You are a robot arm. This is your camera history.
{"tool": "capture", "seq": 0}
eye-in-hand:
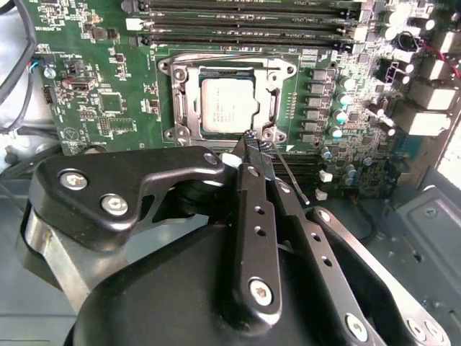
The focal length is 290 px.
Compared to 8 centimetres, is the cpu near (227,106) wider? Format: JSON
{"value": false}
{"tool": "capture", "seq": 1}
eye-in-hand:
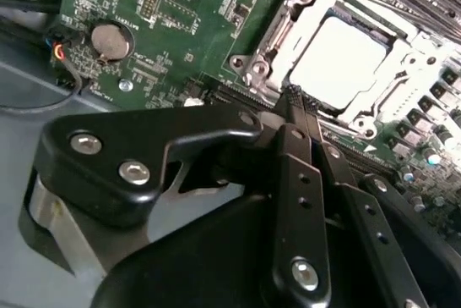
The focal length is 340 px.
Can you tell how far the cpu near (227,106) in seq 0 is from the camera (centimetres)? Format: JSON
{"value_cm": 22.1}
